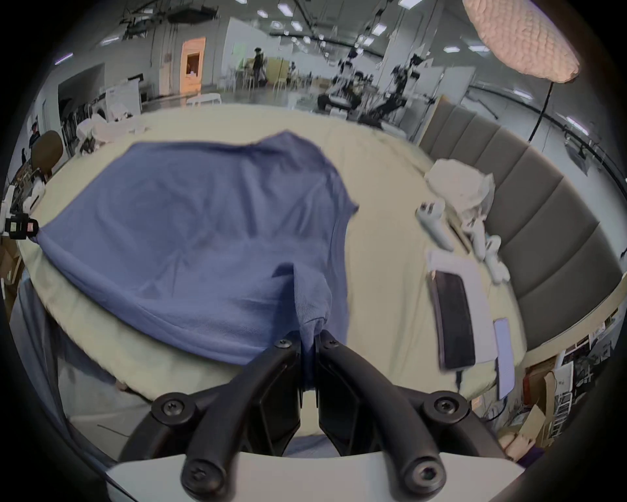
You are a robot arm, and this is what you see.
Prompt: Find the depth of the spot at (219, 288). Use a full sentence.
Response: In this image, the depth of the spot at (219, 288) is roughly 185 millimetres.

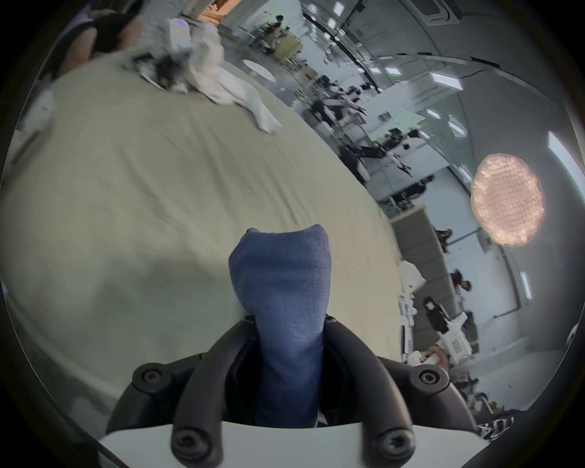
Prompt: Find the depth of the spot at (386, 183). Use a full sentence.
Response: In this image, the depth of the spot at (386, 183) is roughly 2967 millimetres.

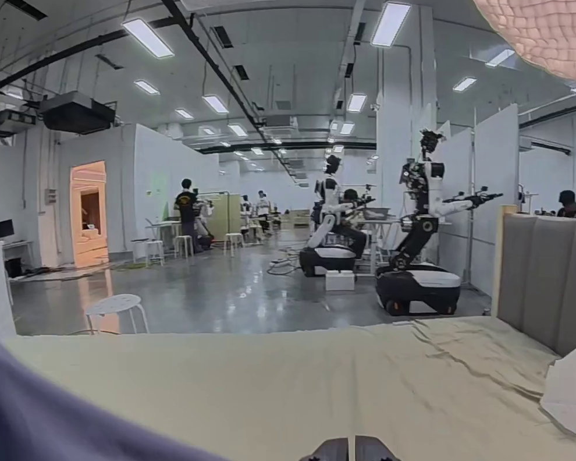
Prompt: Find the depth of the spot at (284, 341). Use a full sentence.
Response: In this image, the depth of the spot at (284, 341) is roughly 877 millimetres.

